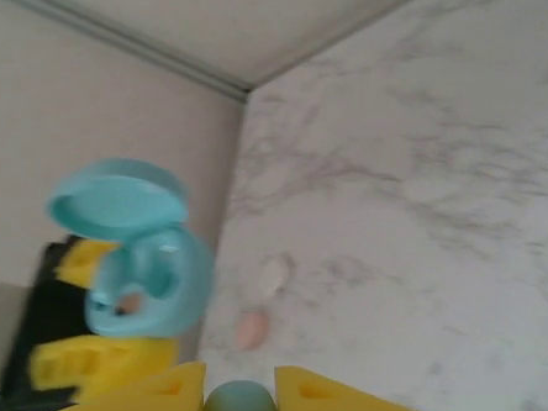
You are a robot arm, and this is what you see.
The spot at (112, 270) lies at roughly 182 mm from the camera.
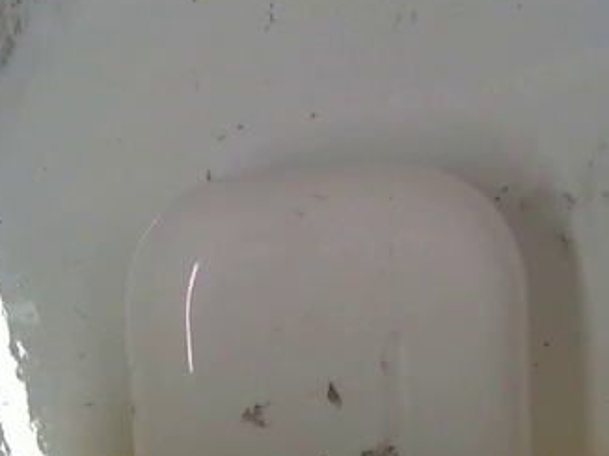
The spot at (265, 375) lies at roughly 75 mm from the camera.
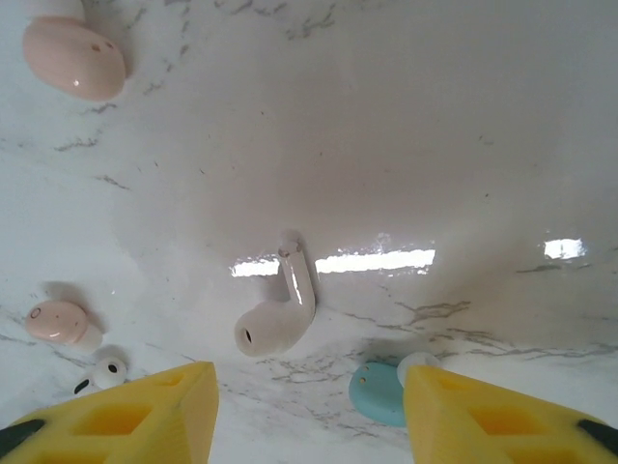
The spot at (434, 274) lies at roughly 93 mm from the camera.
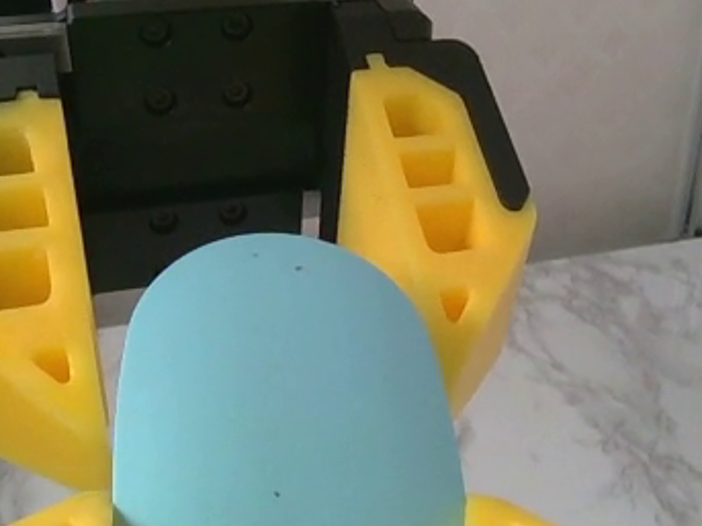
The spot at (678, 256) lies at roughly 804 mm from the camera.
